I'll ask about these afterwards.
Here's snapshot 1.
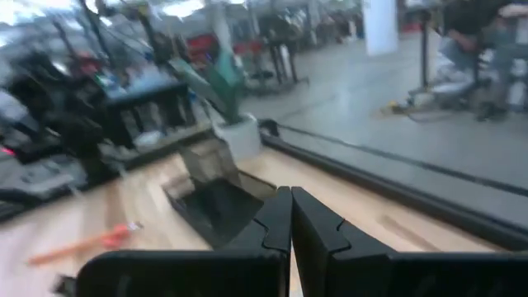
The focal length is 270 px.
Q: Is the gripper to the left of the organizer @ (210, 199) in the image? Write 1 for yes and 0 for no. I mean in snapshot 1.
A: 0
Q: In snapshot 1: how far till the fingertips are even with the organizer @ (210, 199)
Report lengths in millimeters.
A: Something like 260 mm.
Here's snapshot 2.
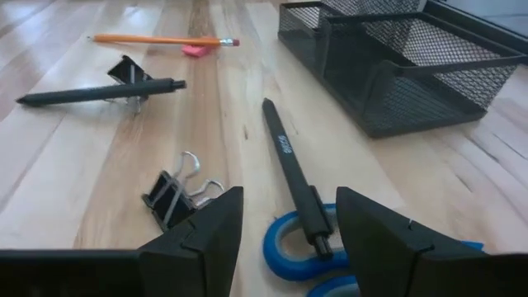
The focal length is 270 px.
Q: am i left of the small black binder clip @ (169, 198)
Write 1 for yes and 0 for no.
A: 0
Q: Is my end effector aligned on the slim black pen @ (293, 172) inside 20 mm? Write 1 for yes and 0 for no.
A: 1
